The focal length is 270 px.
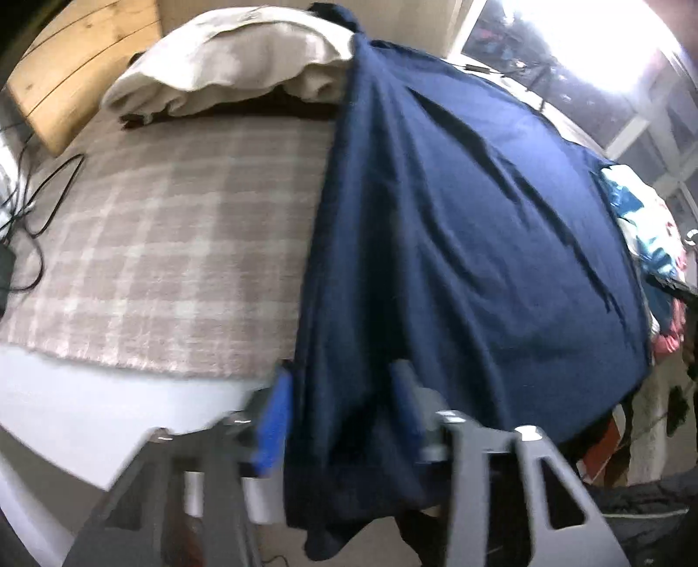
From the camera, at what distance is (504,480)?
2.10 inches

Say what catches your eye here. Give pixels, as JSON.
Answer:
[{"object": "cream pillow", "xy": [227, 57]}, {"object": "bed", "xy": [144, 244]}, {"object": "wooden headboard", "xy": [83, 57]}]

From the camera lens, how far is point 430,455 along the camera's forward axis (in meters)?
0.063

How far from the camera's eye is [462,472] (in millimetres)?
52
